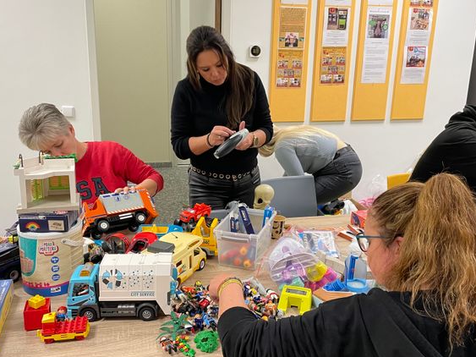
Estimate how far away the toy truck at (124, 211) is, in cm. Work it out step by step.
Edges: (82, 222), (155, 207)
Actual span ≈ 28.5 cm
Span in pixels = √((155 − 82)² + (222 − 207)²) = 75 px
Focal length ≈ 440 px
Depth = focal length × actual span / span in pixels = 440 × 28.5 / 75 = 167.2 cm
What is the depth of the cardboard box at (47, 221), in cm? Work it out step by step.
Edges: (17, 223), (78, 221)
Actual span ≈ 17.3 cm
Span in pixels = √((78 − 17)² + (223 − 221)²) = 61 px
Depth = focal length × actual span / span in pixels = 440 × 17.3 / 61 = 124.8 cm
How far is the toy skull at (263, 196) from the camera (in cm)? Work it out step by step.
Edges: (263, 183), (263, 209)
Actual span ≈ 11.2 cm
Span in pixels = 209 − 183 = 26 px
Depth = focal length × actual span / span in pixels = 440 × 11.2 / 26 = 189.5 cm
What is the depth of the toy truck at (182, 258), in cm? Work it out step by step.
Edges: (162, 235), (201, 270)
Actual span ≈ 17.0 cm
Span in pixels = √((201 − 162)² + (270 − 235)²) = 52 px
Depth = focal length × actual span / span in pixels = 440 × 17.0 / 52 = 143.8 cm
